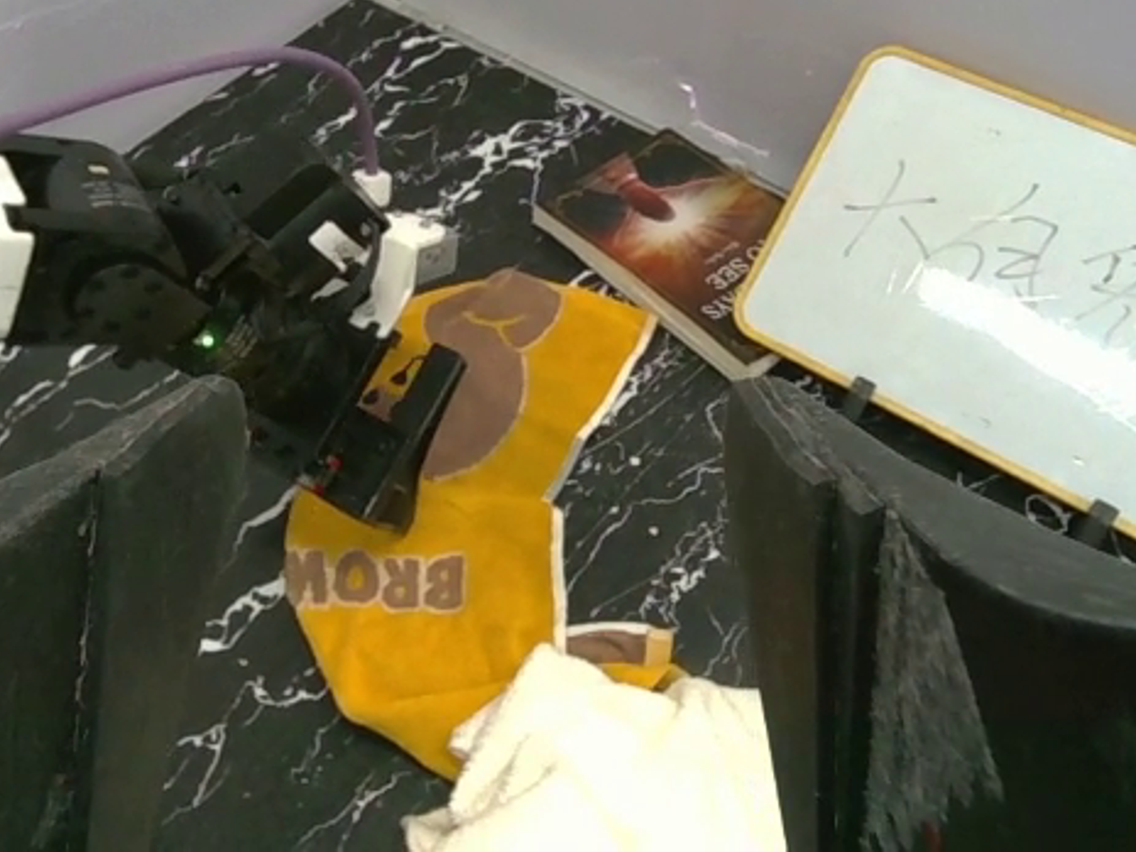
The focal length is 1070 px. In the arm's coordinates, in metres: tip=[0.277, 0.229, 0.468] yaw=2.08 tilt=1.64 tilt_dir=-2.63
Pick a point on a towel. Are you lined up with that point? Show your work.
Towel: pixel (613, 765)
Where the gripper would land if lowered vertically: below the image
Offset right in the image ~ 0.025 m
Offset up in the image ~ 0.086 m
Image right, in the arm's axes = (cos(yaw), sin(yaw)) = (cos(2.08), sin(2.08)) = (-0.487, 0.873)
Image up, in the arm's axes = (-sin(yaw), cos(yaw)) = (-0.873, -0.487)
Move = offset right * image right + offset up * image up = 0.025 * (-0.487, 0.873) + 0.086 * (-0.873, -0.487) = (-0.087, -0.020) m
Target = tip + move = (0.277, 0.229) + (-0.087, -0.020) = (0.190, 0.209) m
Length of the move = sqrt((-0.087)**2 + (-0.020)**2) = 0.089 m
Lined up (within 0.02 m)? 0.089 >= 0.02, so no
